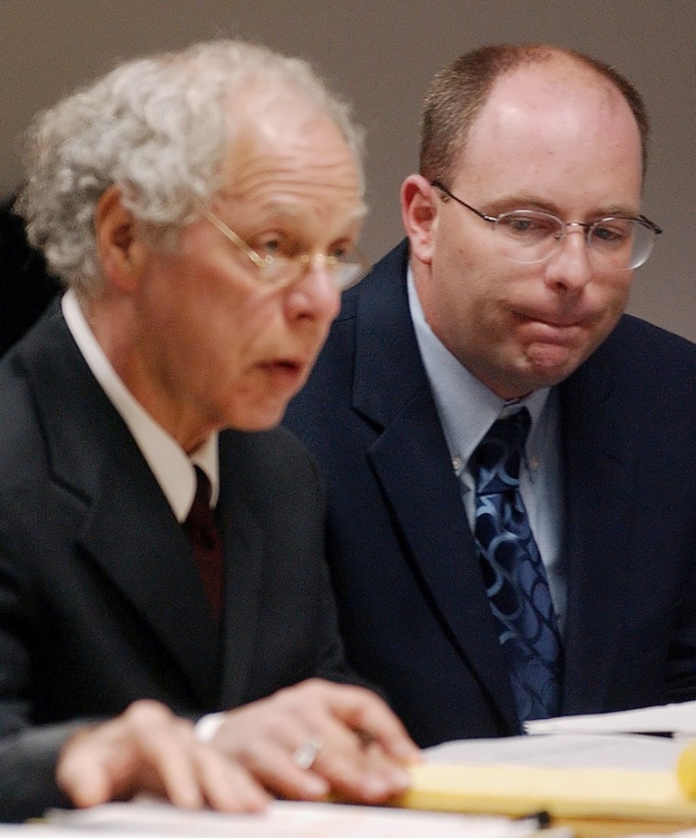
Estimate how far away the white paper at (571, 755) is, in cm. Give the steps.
Edges: (425, 751), (679, 751)
Physical size ≈ 15.5 cm
Apparent size = 679 - 425 = 254 px
Focal length ≈ 5530 px
Distance = focal length · physical size / apparent size = 5530 · 15.5 / 254 = 337.5 cm
